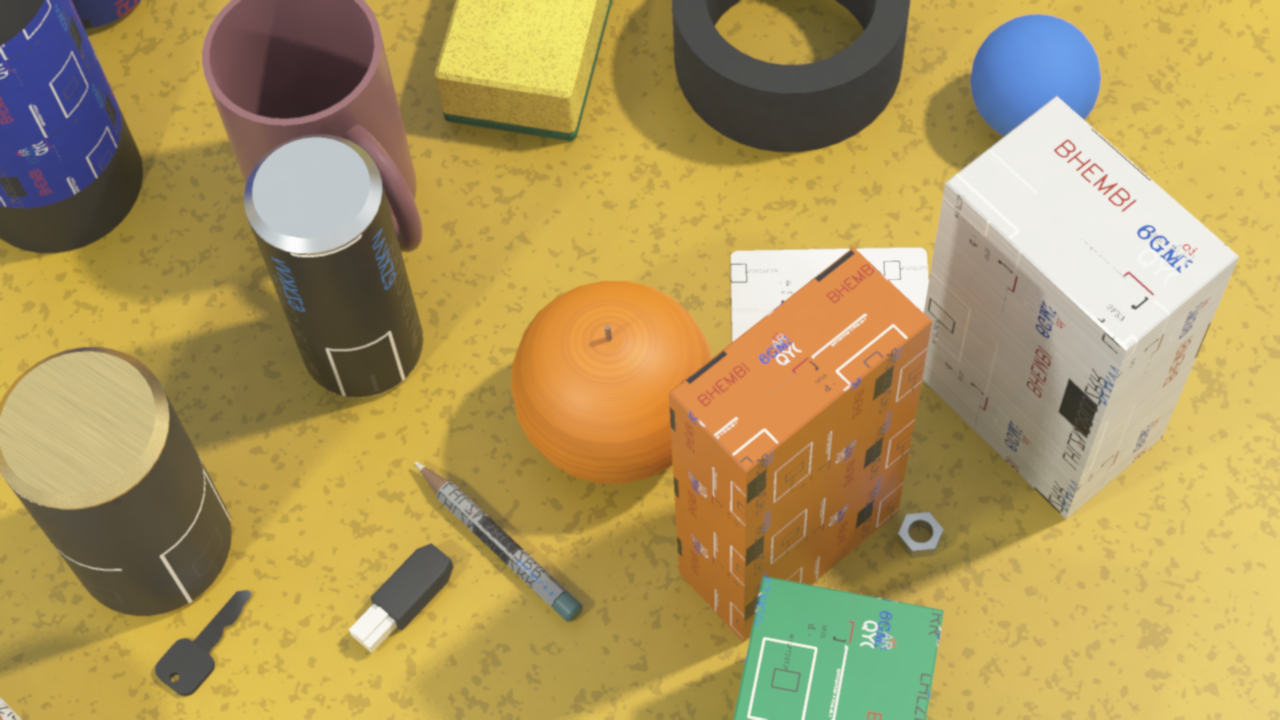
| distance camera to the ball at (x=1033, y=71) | 93.7 centimetres |
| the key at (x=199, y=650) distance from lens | 88.6 centimetres |
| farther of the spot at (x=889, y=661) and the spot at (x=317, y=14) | the spot at (x=317, y=14) |
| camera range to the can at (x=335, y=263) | 83.1 centimetres |
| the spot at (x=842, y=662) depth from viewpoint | 78.8 centimetres |
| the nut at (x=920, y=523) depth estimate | 89.8 centimetres |
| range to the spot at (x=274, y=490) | 92.0 centimetres |
